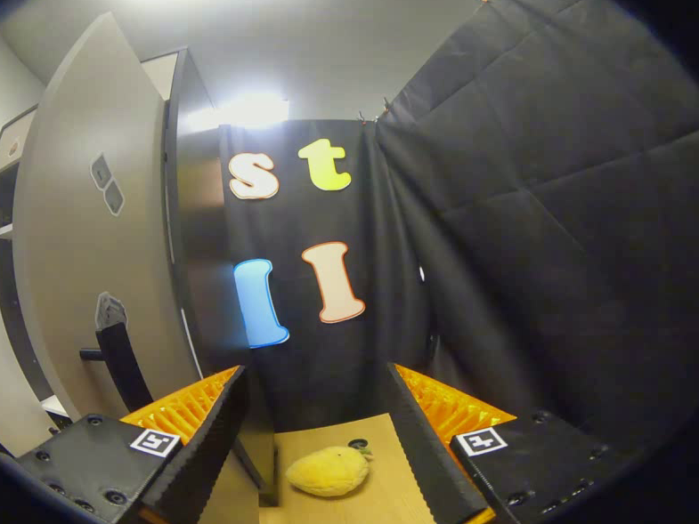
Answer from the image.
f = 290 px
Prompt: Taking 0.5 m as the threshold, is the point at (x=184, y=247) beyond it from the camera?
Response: no

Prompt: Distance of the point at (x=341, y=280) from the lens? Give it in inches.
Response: 40.5

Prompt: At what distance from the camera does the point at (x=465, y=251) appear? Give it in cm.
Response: 82.8

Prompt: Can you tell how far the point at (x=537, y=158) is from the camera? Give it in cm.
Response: 49.2

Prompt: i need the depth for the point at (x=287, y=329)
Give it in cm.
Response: 88.3

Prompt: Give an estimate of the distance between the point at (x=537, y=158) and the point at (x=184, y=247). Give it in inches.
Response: 27.5

